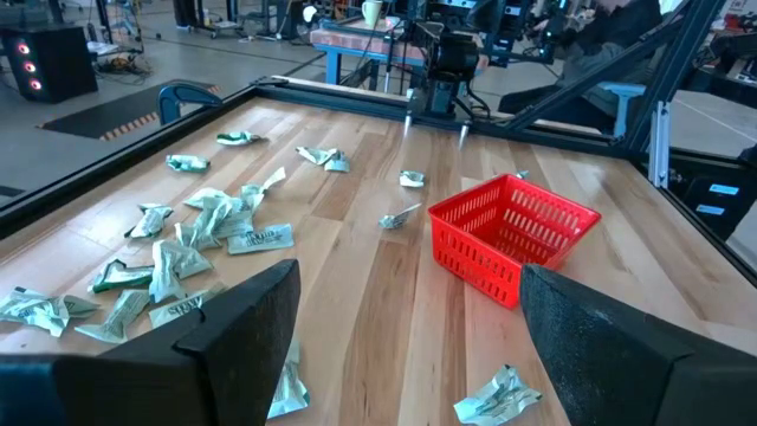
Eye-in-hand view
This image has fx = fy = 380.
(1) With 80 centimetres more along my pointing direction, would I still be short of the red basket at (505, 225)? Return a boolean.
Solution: false
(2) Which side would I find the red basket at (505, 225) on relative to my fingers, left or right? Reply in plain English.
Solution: The red basket at (505, 225)? right.
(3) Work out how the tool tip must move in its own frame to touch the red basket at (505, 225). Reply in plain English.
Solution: Go 13.5 centimetres to the right, 10.9 centimetres down and 32.5 centimetres forward.
